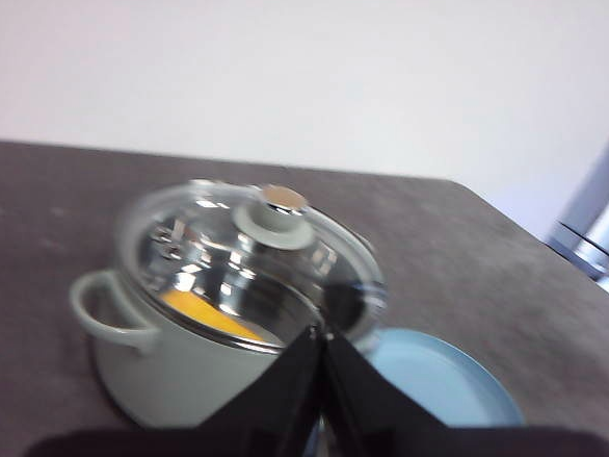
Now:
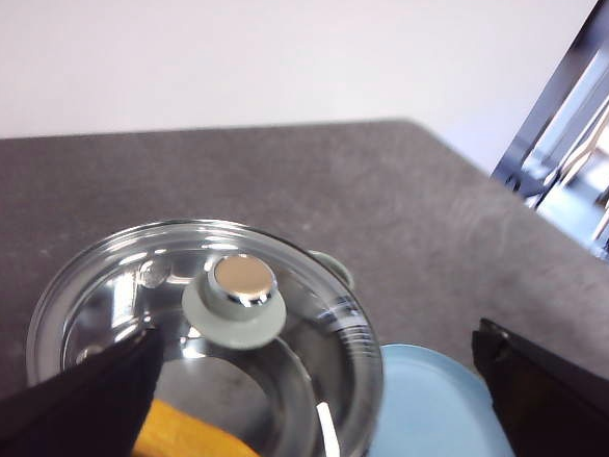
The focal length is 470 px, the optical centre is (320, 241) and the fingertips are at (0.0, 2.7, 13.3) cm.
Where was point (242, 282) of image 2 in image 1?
[281, 199]
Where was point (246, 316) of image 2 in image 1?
[281, 229]
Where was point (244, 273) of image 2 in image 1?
[284, 196]
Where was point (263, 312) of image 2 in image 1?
[293, 231]
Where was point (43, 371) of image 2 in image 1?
[127, 243]
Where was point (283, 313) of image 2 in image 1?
[309, 235]
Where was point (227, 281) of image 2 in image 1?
[271, 196]
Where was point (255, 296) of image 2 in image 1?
[288, 208]
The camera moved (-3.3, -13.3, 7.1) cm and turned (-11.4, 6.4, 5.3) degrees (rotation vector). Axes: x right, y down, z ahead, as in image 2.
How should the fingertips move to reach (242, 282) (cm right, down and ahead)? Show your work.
Same point in image 1: (281, 199)
Lens distortion: small
Corrected for the turn = (281, 199) rotated by (11.4, -6.4, -5.3) degrees = (216, 107)
Shift in y = 107 - 282 = -175 px
Pixels from centre = 107 - 241 = -134 px
Depth = (focal length * move down - pixels from centre * move ahead) / shift = (470 * (-13.3) - (-134) * 7.1) / (-175) = (-6251 - (-951.4)) / (-175) = -5299.6 / (-175) = 30.3 cm
Right of the camera = (x - centre x) * depth / focal length = (242 - 320) * 30.3 / 470 = -5.0 cm
Down from the camera = (y - centre y) * depth / focal length = (282 - 241) * 30.3 / 470 = 2.6 cm
Offset = (right, down, depth) - fingertips = (-5.0, 2.6, 30.3) - (0.0, 2.7, 13.3) = (-5.0, -0.1, 17.0) cm
If I closed now, would that point be between the fingertips? no
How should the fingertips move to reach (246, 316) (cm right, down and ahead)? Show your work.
Same point in image 1: (281, 229)
Lens distortion: small
Corrected for the turn = (281, 229) rotated by (11.4, -6.4, -5.3) degrees = (220, 139)
Shift in y = 139 - 316 = -177 px
Pixels from centre = 139 - 241 = -102 px
Depth = (focal length * move down - pixels from centre * move ahead) / shift = (470 * (-13.3) - (-102) * 7.1) / (-177) = (-6251 - (-724.2)) / (-177) = -5526.8 / (-177) = 31.2 cm
Right of the camera = (x - centre x) * depth / focal length = (246 - 320) * 31.2 / 470 = -4.9 cm
Down from the camera = (y - centre y) * depth / focal length = (316 - 241) * 31.2 / 470 = 5.0 cm
Offset = (right, down, depth) - fingertips = (-4.9, 5.0, 31.2) - (0.0, 2.7, 13.3) = (-4.9, 2.3, 17.9) cm
If I closed now, would that point be between the fingertips? no
